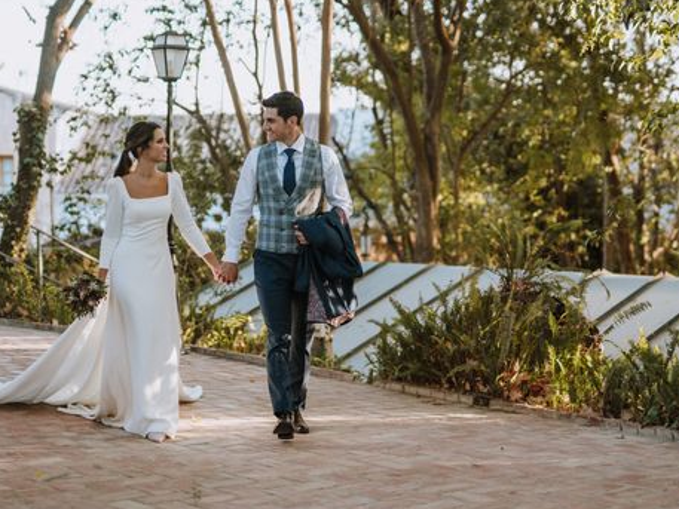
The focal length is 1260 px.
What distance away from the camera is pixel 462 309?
10136 millimetres

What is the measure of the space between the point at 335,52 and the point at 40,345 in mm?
14806

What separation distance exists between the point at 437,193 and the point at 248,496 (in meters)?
16.3

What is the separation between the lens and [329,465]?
7045 millimetres

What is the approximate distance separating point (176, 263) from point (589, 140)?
34.1ft

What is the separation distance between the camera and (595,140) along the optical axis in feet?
73.7

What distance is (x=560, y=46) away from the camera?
73.4 feet

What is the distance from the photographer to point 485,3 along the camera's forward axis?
75.5 ft

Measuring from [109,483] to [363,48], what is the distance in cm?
2106

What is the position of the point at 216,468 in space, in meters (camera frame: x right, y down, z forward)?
(-0.68, 1.18, 6.99)

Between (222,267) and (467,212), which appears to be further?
(467,212)

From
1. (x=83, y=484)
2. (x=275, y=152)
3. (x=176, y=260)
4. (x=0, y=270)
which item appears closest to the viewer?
(x=83, y=484)

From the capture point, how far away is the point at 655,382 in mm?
8575

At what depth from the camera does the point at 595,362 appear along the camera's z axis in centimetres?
954

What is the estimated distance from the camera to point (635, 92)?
2204cm

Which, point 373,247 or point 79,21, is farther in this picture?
point 373,247

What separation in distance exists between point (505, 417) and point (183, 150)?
57.4ft

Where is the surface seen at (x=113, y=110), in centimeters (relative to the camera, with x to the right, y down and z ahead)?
(-431, -275, 2401)

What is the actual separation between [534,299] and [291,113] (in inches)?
125

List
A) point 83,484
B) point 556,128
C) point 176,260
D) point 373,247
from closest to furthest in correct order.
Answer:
point 83,484
point 176,260
point 556,128
point 373,247

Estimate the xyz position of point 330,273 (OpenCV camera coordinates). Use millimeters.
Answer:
(-54, 117, 7641)

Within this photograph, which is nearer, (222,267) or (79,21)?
(222,267)

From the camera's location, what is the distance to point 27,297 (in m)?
17.3
